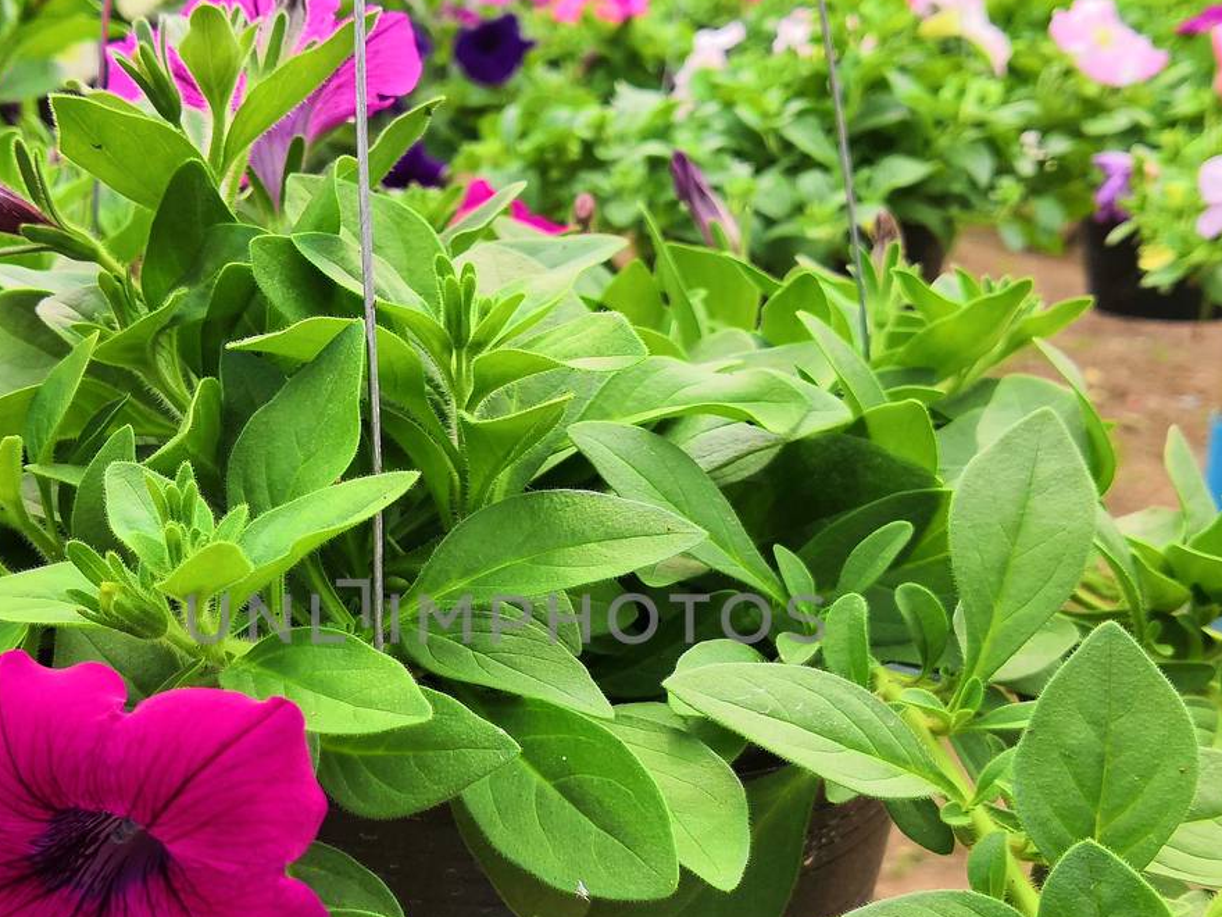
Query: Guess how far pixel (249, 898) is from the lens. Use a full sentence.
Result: From the lens, pixel (249, 898) is about 14.2 in away.
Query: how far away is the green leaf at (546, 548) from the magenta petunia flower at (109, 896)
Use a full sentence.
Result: Between the magenta petunia flower at (109, 896) and the green leaf at (546, 548), the distance is 4.1 in.
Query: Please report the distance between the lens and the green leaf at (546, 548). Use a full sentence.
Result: The depth of the green leaf at (546, 548) is 16.7 in.
